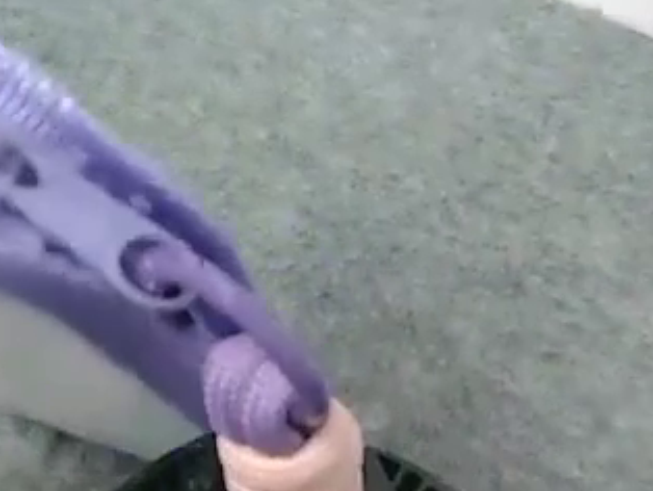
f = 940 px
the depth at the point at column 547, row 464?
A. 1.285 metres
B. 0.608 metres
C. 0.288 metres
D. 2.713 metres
C
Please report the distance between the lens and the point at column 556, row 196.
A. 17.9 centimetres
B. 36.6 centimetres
B
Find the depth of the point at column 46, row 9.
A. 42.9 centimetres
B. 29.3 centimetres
A
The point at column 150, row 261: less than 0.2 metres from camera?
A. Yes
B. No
A
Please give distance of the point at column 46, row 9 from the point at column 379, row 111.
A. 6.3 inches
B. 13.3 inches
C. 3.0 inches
A
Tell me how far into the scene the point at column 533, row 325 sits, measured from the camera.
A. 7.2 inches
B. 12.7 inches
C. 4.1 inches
B
